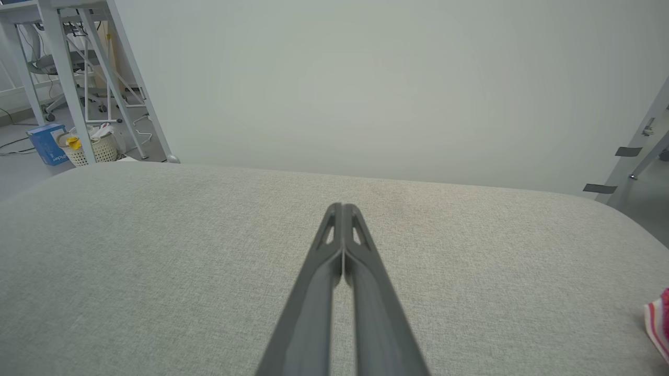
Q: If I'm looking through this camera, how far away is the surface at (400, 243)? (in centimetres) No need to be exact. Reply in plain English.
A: The distance from the camera to the surface at (400, 243) is 29cm.
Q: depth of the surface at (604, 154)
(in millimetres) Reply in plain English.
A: Along the camera's viewing axis, the surface at (604, 154) is 469mm out.
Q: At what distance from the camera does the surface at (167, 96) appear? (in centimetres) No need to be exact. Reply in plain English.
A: The surface at (167, 96) is at a depth of 67cm.
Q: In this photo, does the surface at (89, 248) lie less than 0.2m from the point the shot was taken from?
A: no
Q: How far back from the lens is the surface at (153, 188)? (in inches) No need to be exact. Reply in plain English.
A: In camera coordinates, the surface at (153, 188) has a depth of 16in.
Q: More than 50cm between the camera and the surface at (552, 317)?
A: no
